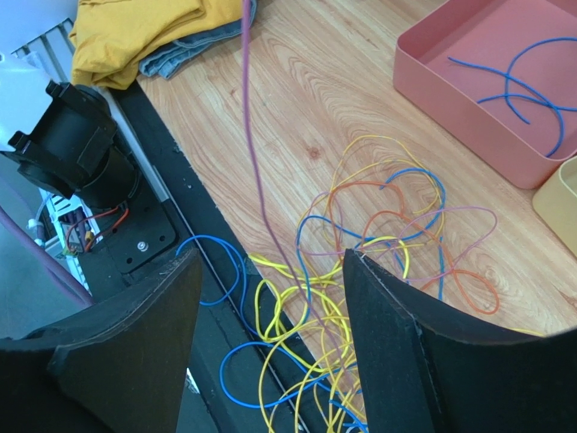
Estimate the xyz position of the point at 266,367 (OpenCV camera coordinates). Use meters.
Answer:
(-0.020, 0.133, 0.340)

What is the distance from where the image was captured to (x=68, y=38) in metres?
0.540

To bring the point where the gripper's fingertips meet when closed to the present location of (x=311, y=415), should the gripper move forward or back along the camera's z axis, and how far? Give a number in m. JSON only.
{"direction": "forward", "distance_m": 0.172}

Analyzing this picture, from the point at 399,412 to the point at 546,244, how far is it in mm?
326

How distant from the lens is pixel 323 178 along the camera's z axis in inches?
15.67

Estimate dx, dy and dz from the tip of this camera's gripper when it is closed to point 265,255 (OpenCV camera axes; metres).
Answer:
(-0.015, 0.021, 0.229)

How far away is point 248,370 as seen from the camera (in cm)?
34.0

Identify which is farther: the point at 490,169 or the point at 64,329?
the point at 490,169

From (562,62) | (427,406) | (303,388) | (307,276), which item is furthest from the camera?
(562,62)

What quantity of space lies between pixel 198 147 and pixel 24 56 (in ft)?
1.092

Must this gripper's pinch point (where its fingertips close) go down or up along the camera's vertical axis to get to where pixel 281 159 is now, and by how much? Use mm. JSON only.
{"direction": "up", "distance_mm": 78}

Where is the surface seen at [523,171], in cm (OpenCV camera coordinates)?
(20.1, -3.9, 33.9)

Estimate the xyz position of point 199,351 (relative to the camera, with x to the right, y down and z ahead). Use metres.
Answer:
(-0.082, 0.123, 0.350)

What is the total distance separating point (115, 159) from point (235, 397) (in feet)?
0.819

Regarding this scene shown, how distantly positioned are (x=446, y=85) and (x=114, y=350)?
1.170ft

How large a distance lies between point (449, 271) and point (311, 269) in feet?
0.399

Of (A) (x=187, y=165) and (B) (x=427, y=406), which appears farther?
(A) (x=187, y=165)

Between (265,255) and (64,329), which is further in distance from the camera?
(265,255)

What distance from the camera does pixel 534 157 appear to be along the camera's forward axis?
0.317 m

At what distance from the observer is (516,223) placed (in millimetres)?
352

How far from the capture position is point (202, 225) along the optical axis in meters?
0.404

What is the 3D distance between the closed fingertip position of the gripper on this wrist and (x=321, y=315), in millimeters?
215

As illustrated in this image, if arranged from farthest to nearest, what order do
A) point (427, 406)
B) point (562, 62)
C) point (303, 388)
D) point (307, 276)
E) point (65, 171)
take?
point (562, 62) > point (307, 276) > point (303, 388) > point (65, 171) > point (427, 406)

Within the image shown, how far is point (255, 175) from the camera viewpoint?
0.411 metres

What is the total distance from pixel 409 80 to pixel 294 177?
149 millimetres

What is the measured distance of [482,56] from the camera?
1.371 ft

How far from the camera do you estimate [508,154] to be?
13.41 inches
